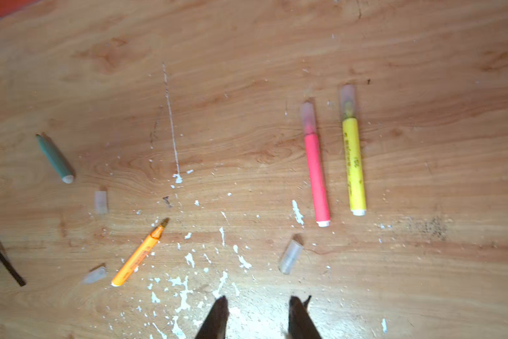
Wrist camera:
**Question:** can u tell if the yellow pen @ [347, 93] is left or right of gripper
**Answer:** right

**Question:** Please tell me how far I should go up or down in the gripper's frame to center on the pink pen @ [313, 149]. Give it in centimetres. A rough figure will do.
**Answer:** 1 up

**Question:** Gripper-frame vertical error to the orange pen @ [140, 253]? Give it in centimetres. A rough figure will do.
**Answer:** 13 down

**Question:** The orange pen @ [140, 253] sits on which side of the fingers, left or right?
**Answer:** left

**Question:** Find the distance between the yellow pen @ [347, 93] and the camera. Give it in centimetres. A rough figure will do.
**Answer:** 25

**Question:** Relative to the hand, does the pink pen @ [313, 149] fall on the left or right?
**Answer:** right

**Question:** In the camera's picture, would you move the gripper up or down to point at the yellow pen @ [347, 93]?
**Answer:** up

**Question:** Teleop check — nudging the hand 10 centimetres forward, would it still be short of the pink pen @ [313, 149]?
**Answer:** yep

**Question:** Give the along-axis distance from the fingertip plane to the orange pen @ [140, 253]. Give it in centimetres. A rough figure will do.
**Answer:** 17

